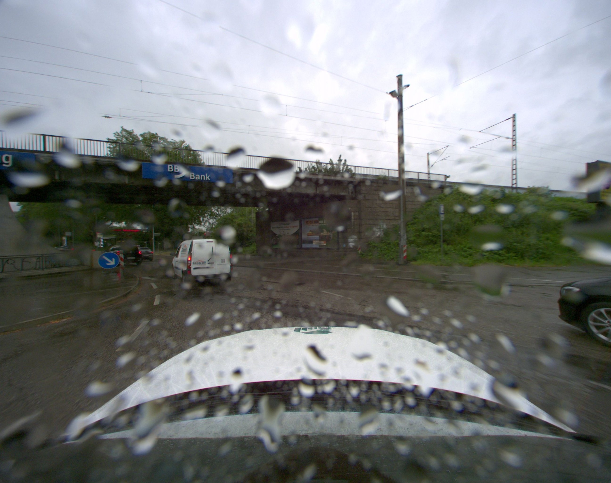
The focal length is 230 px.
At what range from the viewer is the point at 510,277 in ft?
30.4

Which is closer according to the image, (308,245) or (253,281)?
(253,281)

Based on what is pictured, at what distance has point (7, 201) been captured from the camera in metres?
12.5

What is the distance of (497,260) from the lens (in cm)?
1278

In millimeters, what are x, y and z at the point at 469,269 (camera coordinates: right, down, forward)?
(7910, 1429, 11322)

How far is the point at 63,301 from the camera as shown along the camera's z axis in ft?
24.4

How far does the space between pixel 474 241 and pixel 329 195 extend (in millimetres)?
10350

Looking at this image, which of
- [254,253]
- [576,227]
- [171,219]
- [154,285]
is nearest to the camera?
[154,285]

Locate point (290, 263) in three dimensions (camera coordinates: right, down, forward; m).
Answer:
(-1.39, 1.60, 16.24)

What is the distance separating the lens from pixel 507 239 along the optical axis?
13.5m

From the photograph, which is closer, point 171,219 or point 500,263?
point 500,263

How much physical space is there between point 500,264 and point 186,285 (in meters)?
15.0

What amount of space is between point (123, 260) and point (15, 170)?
937 centimetres

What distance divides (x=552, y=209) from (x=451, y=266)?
45.1 feet

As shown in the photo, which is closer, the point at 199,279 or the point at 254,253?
the point at 199,279

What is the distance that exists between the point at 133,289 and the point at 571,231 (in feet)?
77.9

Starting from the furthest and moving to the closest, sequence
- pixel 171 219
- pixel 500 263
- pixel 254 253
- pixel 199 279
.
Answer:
pixel 171 219
pixel 254 253
pixel 500 263
pixel 199 279

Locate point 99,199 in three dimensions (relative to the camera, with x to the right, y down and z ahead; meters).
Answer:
(-16.92, -3.21, 18.40)

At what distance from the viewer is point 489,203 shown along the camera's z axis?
52.5ft

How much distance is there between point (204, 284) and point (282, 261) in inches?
386

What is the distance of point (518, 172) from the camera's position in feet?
77.7

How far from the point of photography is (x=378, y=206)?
18741mm

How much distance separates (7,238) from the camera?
1242 centimetres
